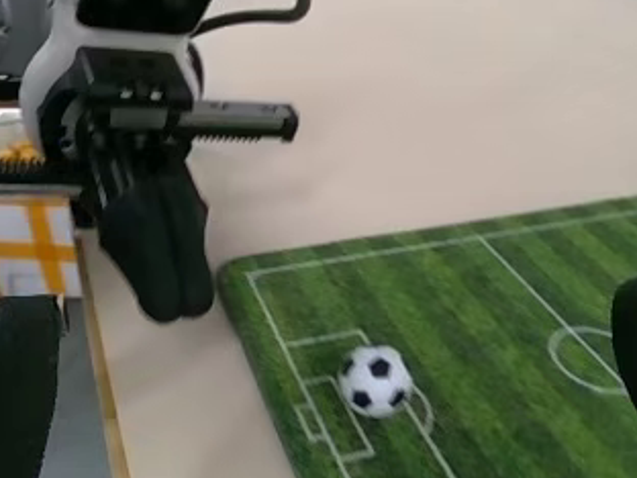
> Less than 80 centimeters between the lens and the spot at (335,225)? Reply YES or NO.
YES.
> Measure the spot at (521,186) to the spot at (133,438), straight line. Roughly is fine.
23 centimeters.
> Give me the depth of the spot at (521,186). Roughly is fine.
39 centimeters.
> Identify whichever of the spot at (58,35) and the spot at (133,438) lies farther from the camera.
The spot at (58,35).
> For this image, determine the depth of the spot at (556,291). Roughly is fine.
31 centimeters.
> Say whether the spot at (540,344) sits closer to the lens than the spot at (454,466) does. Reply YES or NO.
NO.
